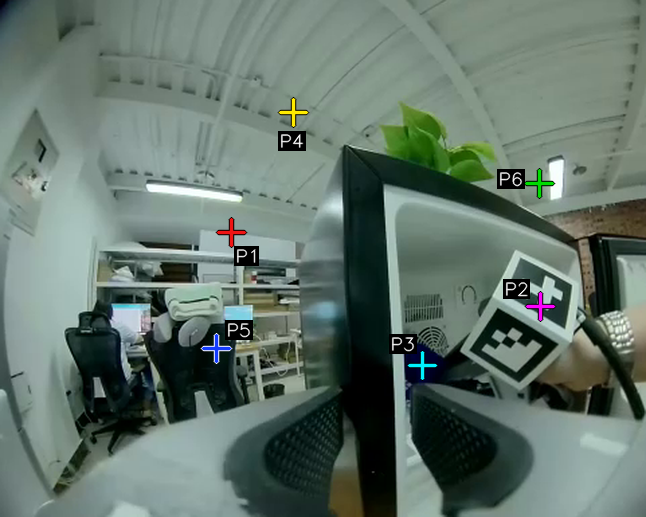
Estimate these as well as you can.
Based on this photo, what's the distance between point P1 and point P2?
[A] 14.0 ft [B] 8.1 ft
A
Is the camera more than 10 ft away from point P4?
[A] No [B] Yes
A
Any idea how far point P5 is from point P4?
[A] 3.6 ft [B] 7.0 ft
B
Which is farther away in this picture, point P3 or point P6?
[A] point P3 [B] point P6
B
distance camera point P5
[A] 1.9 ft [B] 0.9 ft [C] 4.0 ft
C
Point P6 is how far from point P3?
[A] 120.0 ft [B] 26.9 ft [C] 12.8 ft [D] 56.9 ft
C
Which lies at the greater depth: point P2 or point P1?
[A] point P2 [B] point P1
B
